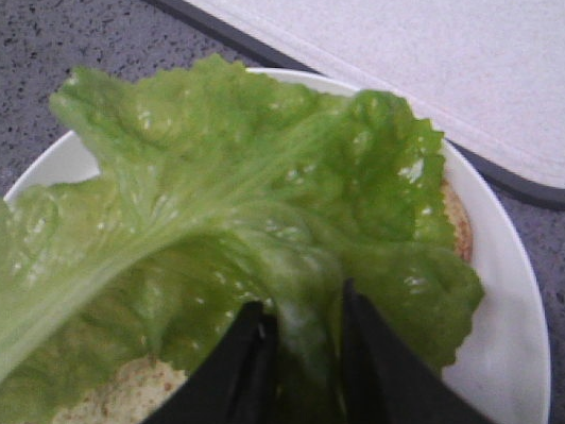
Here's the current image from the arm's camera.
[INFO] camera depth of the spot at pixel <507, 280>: 16.2 cm
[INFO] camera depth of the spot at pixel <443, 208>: 14.3 cm
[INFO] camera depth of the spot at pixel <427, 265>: 12.7 cm
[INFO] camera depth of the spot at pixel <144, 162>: 12.9 cm
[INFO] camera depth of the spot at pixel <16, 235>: 13.2 cm
